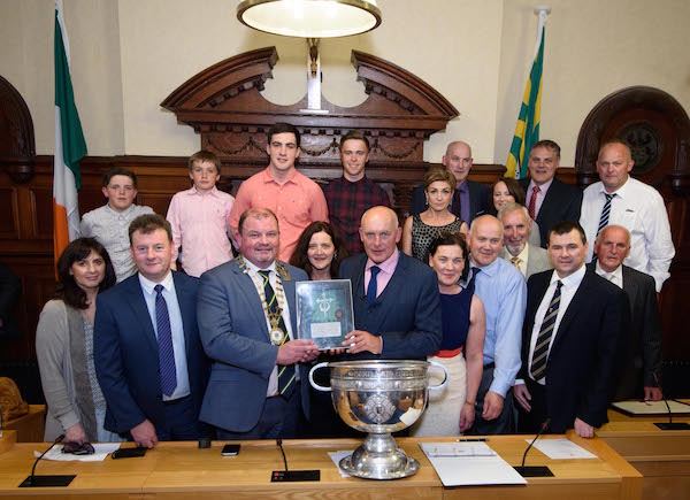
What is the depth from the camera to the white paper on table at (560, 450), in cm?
207.4
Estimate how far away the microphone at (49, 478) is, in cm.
177.8
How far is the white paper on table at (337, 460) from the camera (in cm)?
198.3
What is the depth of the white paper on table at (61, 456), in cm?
200.4
